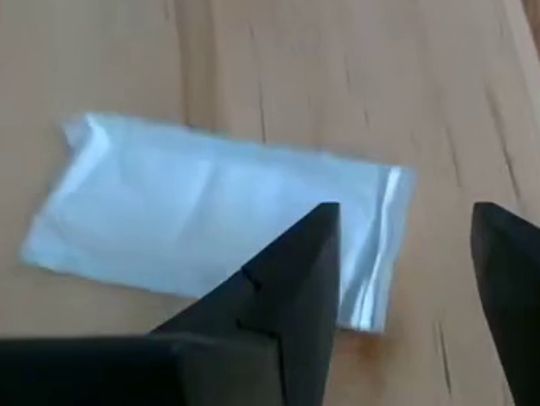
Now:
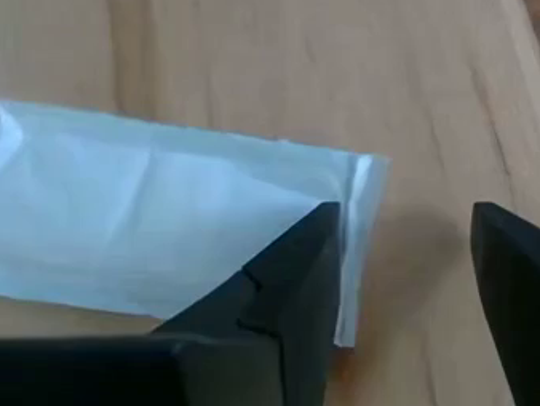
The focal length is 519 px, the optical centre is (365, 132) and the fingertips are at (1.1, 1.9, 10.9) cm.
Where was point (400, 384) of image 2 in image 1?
[420, 364]
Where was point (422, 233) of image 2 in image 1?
[443, 236]
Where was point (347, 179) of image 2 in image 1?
[379, 188]
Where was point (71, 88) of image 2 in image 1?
[147, 103]
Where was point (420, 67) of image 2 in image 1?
[444, 94]
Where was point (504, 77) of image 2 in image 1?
[516, 106]
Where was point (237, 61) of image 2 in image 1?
[286, 82]
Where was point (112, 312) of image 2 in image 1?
[181, 296]
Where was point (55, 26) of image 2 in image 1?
[134, 49]
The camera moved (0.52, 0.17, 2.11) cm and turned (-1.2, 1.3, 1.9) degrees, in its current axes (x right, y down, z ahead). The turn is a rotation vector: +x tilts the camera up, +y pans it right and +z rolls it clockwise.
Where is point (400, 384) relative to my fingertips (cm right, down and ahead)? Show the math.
Same point in image 1: (420, 364)
Lens distortion: small
With the camera's turn undone = (420, 364) rotated by (1.2, -1.3, -1.9) degrees = (415, 349)
Parallax in y = 349 - 384 = -35 px
Pixels from centre = 349 - 132 = 217 px
Depth = (focal length · move down - pixels from centre · move ahead) / parallax = (519 · 0.17 - 217 · 2.11) / (-35) = (88.23 - 457.87) / (-35) = -369.64 / (-35) = 10.6 cm
Right of the camera = (x - centre x) · depth / focal length = (400 - 365) · 10.6 / 519 = 0.7 cm
Down from the camera = (y - centre y) · depth / focal length = (384 - 132) · 10.6 / 519 = 5.1 cm
Offset = (right, down, depth) - fingertips = (0.7, 5.1, 10.6) - (1.1, 1.9, 10.9) = (-0.4, 3.2, -0.3) cm
Is that point where the fingertips would close? no
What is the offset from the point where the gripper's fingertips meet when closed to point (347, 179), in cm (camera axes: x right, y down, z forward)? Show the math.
Same point in image 1: (379, 188)
Lens distortion: small
With the camera's turn undone = (379, 188) rotated by (1.2, -1.3, -1.9) degrees = (369, 177)
Parallax in x = 369 - 347 = 22 px
Pixels from centre = 369 - 365 = 4 px
Depth = (focal length · move right - pixels from centre · move ahead) / parallax = (519 · 0.52 - 4 · 2.11) / 22 = (269.88 - 8.44) / 22 = 261.44 / 22 = 11.9 cm
Right of the camera = (x - centre x) · depth / focal length = (347 - 365) · 11.9 / 519 = -0.4 cm
Down from the camera = (y - centre y) · depth / focal length = (179 - 132) · 11.9 / 519 = 1.1 cm
Offset = (right, down, depth) - fingertips = (-0.4, 1.1, 11.9) - (1.1, 1.9, 10.9) = (-1.5, -0.8, 1.0) cm
Is that point where the fingertips would close? maybe
